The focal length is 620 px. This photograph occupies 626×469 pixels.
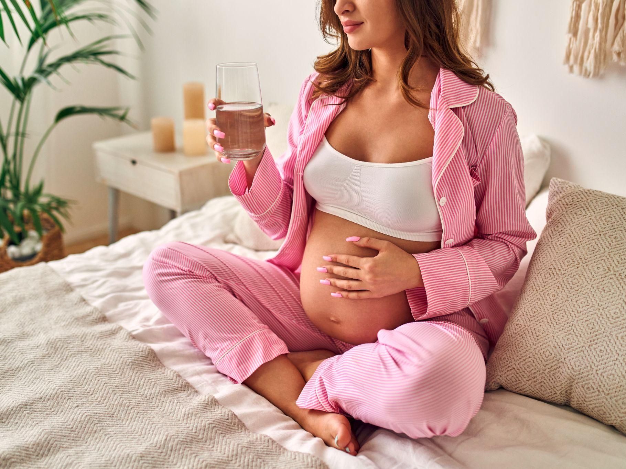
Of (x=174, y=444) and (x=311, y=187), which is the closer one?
(x=174, y=444)

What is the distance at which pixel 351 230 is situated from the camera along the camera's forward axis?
130 cm

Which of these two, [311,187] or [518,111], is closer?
[311,187]

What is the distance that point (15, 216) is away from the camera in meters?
2.19

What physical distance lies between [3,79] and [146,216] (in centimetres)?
114

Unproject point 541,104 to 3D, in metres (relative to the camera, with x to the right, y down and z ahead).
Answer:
(0.62, -0.36, 1.70)

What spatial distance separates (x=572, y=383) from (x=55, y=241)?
2.02m

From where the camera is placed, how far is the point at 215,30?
8.31ft

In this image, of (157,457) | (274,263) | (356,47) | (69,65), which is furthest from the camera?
(69,65)

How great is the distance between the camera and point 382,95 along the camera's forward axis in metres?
1.34

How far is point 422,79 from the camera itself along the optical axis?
4.27 ft

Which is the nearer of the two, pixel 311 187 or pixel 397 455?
pixel 397 455

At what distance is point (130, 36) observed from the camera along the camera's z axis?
286cm

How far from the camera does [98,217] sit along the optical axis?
3.17 metres

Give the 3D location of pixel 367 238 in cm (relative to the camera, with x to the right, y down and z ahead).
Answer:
(11, 1, 123)

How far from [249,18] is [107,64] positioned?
568 millimetres

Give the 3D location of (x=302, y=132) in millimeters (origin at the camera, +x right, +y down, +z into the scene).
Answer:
(-24, -236, 1427)

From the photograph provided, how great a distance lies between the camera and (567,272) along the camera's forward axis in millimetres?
1207

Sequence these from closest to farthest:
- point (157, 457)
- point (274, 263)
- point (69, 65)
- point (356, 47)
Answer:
point (157, 457) → point (356, 47) → point (274, 263) → point (69, 65)

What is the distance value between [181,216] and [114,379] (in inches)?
38.3

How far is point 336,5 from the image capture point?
1.21 m

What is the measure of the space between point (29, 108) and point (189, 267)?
5.89ft

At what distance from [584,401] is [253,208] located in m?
0.78
